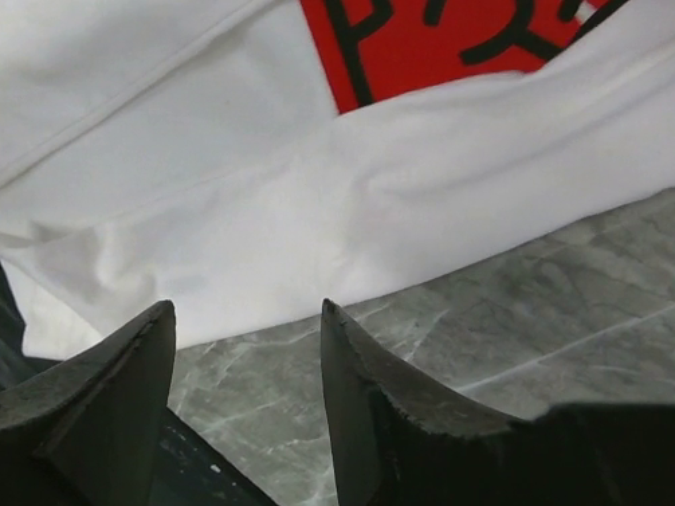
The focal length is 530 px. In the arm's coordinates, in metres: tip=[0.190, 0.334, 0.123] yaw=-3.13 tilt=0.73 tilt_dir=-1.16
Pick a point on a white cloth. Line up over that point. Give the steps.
White cloth: pixel (207, 184)
Spot straight below the gripper: (330, 241)
Error right in the picture ≈ -0.063 m
Error up in the picture ≈ 0.026 m
Picture right, in the arm's axes = (cos(yaw), sin(yaw)) = (cos(-3.13), sin(-3.13)) = (-1.000, -0.012)
Picture up, in the arm's axes = (-sin(yaw), cos(yaw)) = (0.012, -1.000)
Move = error right × picture right + error up × picture up = -0.063 × (-1.000, -0.012) + 0.026 × (0.012, -1.000) = (0.063, -0.025) m
Target = tip + move = (0.190, 0.334) + (0.063, -0.025) = (0.253, 0.309) m
Length of the move = √(0.063² + (-0.025)²) = 0.068 m
Lined up to begin with (within 0.02 m)? 0.068 ≥ 0.02, so no
